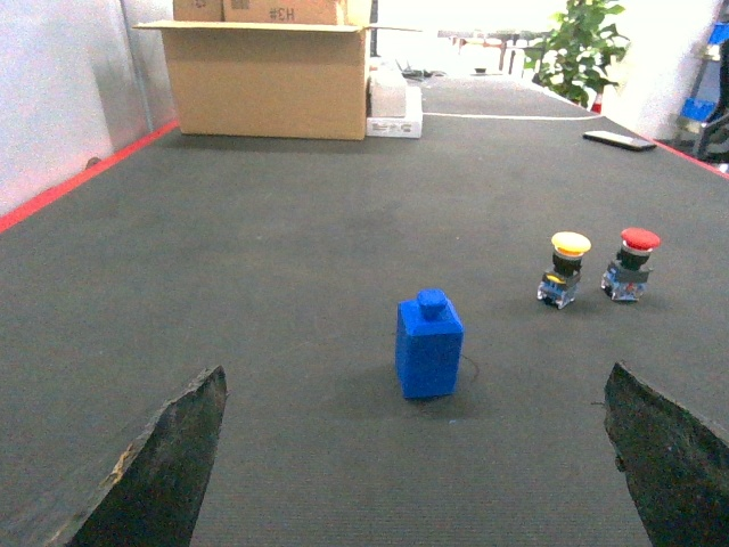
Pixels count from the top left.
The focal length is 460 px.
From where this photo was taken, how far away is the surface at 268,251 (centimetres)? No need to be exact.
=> 63 centimetres, roughly.
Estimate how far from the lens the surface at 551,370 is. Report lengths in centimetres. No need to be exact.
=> 43 centimetres or so.
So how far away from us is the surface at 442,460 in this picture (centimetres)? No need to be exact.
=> It's roughly 34 centimetres from the lens.
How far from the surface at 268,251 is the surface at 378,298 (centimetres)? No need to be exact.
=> The distance is about 19 centimetres.
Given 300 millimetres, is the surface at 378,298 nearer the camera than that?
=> no
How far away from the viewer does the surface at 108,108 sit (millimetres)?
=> I'd say 988 millimetres.
